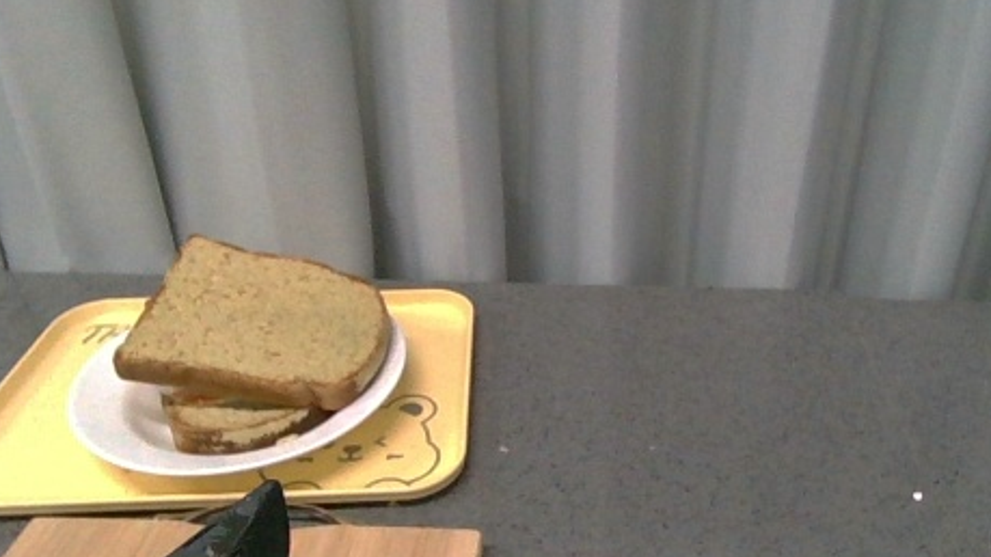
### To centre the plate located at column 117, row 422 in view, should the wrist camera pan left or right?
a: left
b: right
a: left

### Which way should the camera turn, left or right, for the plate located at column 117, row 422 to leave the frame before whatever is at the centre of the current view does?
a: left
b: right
b: right

